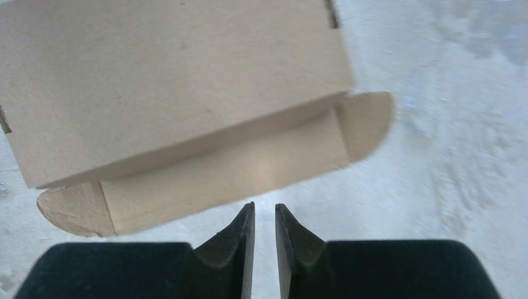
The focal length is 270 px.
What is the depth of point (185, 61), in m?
0.133
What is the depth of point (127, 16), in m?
0.130
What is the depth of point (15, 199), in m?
0.198
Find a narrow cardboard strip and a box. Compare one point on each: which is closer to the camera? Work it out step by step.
Narrow cardboard strip: pixel (147, 199), depth ≈ 19.8 cm
Box: pixel (146, 82), depth ≈ 13.5 cm
Depths: 13.5 < 19.8
Closer to the camera: box
